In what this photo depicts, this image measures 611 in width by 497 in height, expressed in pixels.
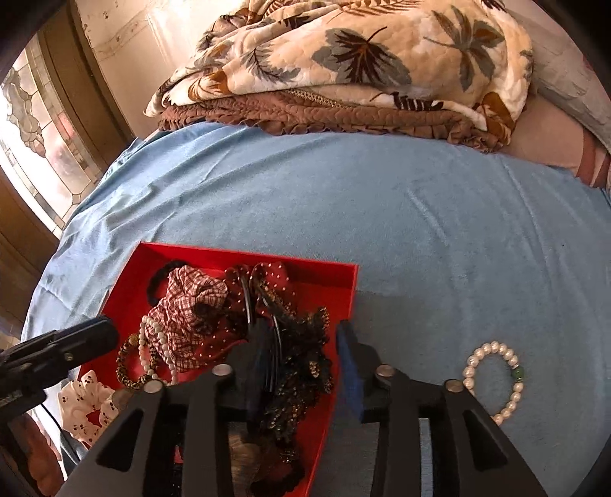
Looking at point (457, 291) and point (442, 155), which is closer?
point (457, 291)

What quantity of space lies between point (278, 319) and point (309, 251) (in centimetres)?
10.4

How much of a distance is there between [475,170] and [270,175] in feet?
0.972

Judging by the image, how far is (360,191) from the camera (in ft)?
0.830

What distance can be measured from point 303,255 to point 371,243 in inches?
2.53

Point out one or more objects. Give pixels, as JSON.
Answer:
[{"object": "thin black hoop", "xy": [246, 302]}, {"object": "green bead", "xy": [518, 373]}, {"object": "folded leaf-print quilt", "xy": [362, 65]}]

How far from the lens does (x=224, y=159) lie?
35.0 cm

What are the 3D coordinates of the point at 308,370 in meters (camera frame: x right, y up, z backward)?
(0.004, -0.057, -0.117)

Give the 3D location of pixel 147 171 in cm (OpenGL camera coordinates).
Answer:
(-33.1, 19.8, -39.6)

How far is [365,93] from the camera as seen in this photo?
0.934 feet

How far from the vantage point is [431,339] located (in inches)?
6.06

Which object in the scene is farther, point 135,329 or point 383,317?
point 135,329

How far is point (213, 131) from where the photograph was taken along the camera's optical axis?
0.391m

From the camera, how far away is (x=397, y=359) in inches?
5.97

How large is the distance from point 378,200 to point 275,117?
27.1 cm

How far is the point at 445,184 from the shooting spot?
0.240m

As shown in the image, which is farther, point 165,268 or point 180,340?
point 165,268

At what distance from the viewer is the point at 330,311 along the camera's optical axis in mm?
179
